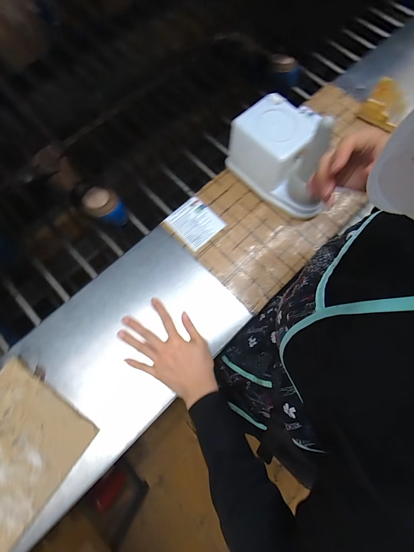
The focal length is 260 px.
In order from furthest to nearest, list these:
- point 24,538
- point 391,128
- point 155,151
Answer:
point 155,151 → point 391,128 → point 24,538

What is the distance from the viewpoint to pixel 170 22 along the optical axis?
1073 mm

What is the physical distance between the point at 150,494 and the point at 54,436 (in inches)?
35.46

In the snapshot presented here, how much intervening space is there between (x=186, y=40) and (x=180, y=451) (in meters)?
1.83

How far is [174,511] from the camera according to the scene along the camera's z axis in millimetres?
1022

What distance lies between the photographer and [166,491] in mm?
1043

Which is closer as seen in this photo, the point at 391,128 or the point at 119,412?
the point at 119,412

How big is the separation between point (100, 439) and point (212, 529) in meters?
1.00

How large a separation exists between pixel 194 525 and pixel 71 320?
1.09 m

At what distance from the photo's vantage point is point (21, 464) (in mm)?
367

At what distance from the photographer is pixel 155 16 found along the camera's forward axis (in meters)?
1.03

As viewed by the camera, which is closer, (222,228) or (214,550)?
(222,228)

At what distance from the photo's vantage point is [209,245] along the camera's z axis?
463 mm

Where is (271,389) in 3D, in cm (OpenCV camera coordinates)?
(9.7, 17.1, 39.6)

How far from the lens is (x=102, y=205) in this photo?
18.41 inches

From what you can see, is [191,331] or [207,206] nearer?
[191,331]

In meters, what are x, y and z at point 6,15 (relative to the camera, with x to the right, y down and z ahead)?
(-0.598, -0.776, 0.782)

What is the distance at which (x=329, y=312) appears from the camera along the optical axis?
0.678ft

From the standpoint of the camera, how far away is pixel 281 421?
0.38 meters

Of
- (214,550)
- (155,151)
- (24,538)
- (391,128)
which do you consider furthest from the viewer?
(155,151)

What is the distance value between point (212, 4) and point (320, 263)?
150.4 centimetres

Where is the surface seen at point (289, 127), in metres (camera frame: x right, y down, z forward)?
(0.130, -0.234, 0.413)

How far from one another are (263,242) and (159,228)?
190 millimetres
